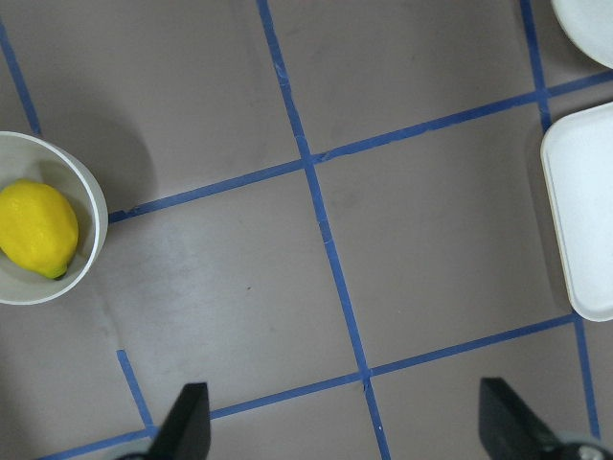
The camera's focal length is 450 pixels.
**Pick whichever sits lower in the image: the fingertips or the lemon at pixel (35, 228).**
the fingertips

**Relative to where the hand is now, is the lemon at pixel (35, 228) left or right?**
left

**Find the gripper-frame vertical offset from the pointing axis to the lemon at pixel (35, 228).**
up: 3.3 centimetres

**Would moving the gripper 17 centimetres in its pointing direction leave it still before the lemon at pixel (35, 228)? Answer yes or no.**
yes

